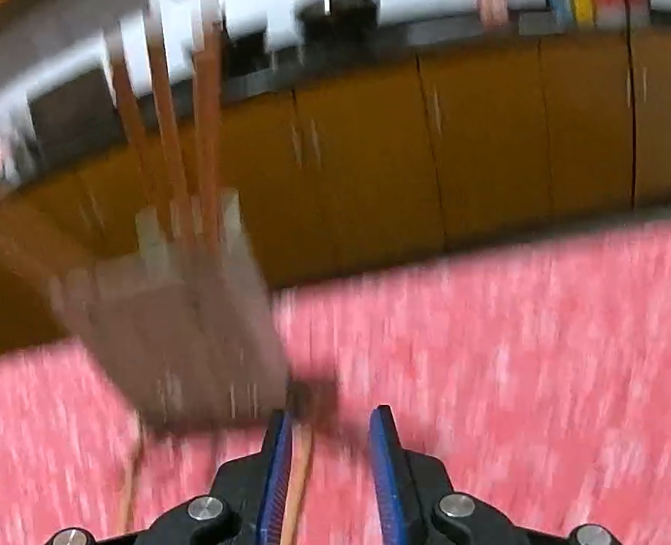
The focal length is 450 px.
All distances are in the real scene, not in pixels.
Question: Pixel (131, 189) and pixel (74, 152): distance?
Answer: ~0.28 m

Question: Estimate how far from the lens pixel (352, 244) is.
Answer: ~1.48 m

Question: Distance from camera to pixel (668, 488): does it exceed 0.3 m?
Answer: nope

